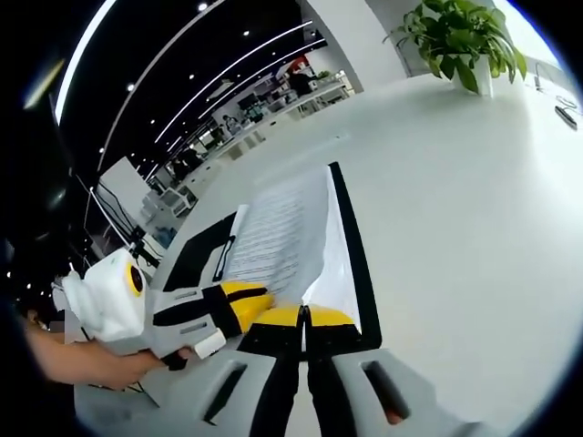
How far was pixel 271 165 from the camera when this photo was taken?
1.871 ft

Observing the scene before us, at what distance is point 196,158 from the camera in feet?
13.41

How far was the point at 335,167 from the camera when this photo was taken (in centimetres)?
34.0

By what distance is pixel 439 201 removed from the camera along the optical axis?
0.555 feet

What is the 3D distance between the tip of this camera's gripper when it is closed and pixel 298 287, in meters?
0.05

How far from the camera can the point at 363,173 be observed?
0.28 meters

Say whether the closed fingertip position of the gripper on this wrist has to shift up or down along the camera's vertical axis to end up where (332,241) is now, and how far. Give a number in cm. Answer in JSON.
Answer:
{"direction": "up", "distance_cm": 4.2}

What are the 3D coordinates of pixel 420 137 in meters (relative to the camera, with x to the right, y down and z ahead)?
(0.217, -0.154, 0.270)

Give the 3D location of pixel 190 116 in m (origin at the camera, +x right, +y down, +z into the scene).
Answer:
(-3.185, -3.137, 4.358)

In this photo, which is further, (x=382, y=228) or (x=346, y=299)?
(x=382, y=228)

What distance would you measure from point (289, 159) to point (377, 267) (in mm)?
424

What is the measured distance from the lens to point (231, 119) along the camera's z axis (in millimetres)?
5123

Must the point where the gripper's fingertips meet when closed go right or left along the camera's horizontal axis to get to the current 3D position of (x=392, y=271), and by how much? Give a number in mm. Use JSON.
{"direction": "right", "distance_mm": 79}

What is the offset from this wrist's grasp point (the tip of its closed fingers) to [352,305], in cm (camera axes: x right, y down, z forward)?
(3.9, 0.6, 1.7)

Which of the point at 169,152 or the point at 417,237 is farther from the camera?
the point at 169,152

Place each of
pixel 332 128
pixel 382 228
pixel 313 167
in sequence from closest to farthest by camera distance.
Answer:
pixel 382 228 → pixel 313 167 → pixel 332 128

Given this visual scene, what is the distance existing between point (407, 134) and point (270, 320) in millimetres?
375

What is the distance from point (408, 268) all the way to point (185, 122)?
6.20 metres

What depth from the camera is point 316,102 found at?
3.67 meters

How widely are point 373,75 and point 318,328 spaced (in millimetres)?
2881

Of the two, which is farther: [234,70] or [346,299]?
[234,70]

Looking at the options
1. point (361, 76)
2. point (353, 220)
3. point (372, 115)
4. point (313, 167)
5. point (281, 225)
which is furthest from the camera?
point (361, 76)

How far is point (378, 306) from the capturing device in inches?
5.44

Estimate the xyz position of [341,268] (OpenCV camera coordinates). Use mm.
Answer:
(39, 42, 171)

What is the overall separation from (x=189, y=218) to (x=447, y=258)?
841mm

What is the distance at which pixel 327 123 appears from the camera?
618 mm

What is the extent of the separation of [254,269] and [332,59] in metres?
6.82
